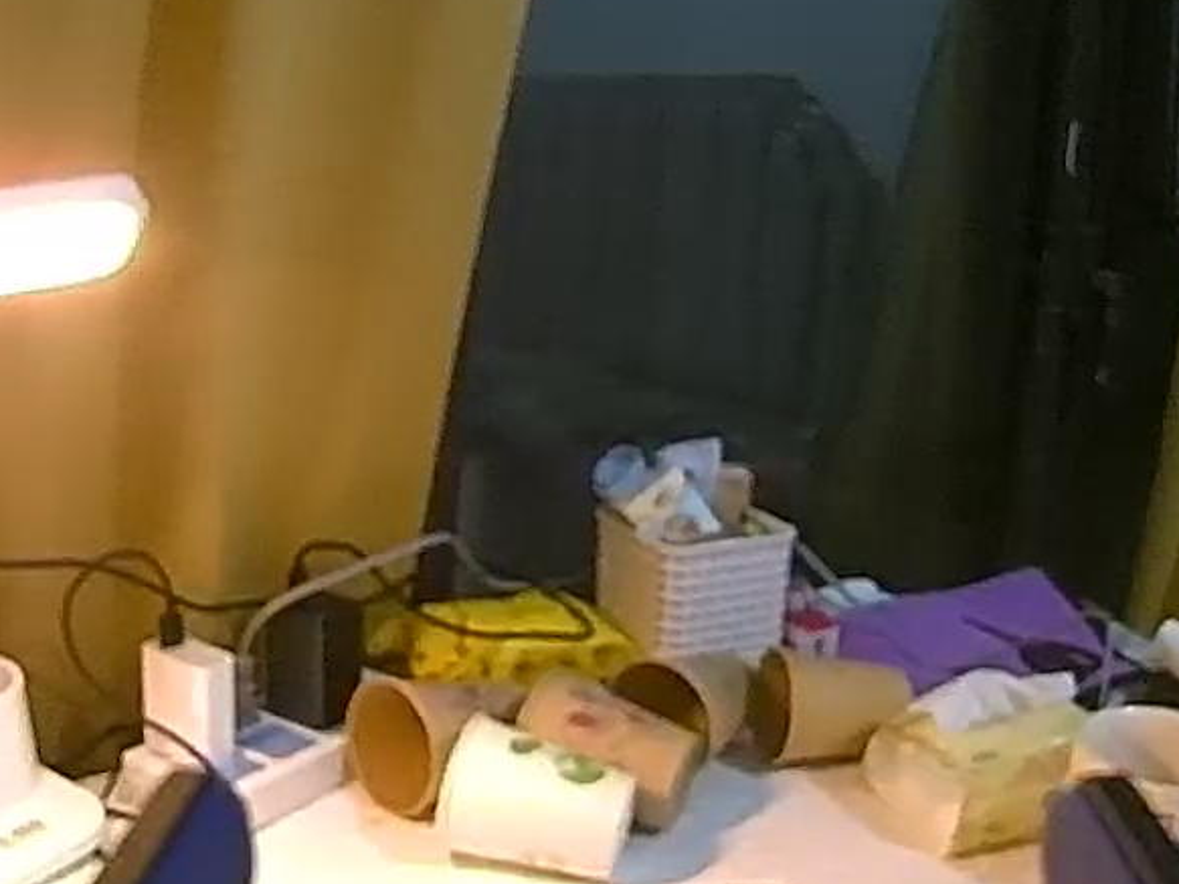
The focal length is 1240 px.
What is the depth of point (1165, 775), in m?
0.599
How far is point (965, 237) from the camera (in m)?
1.395
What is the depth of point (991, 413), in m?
1.380
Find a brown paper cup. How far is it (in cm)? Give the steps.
Location: (662, 755)
Edge pixels: (520, 708), (687, 788)
Apparent span = √((687 - 520)² + (788 - 708)²) = 185 px
True span ≈ 9.3 cm
Depth = focal length · true span / apparent span = 1240 · 9.3 / 185 = 62.3 cm
